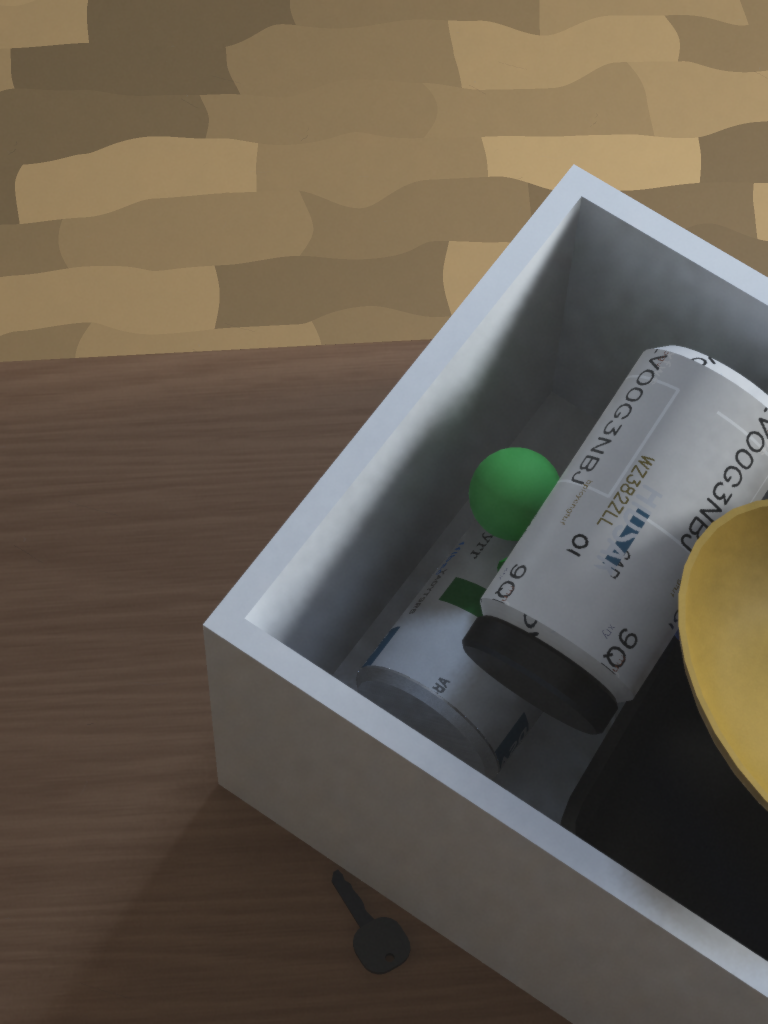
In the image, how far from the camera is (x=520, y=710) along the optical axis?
3.756ft

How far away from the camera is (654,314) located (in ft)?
3.826

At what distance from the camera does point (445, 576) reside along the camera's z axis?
1.164 meters

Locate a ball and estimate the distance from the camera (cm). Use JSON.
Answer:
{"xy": [510, 491], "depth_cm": 113.1}

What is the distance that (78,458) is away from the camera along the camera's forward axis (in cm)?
126.0

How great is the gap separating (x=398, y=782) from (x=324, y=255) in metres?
1.090

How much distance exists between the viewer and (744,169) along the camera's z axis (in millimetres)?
2129

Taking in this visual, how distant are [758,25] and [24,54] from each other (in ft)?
1.943

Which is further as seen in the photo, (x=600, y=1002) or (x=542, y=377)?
(x=542, y=377)

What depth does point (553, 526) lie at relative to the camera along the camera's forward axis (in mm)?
1073

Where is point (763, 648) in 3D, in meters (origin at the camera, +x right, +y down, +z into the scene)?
(0.149, 0.054, 1.063)

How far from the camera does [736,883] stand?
1.167 m

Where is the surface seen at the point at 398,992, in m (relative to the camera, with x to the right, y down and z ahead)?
(0.006, 0.204, 1.148)

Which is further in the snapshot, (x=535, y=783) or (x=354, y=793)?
(x=535, y=783)

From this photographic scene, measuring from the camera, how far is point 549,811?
1.183 meters

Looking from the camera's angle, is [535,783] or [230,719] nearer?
[230,719]

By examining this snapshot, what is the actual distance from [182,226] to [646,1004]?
3.742 ft

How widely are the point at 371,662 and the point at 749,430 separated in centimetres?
19.5
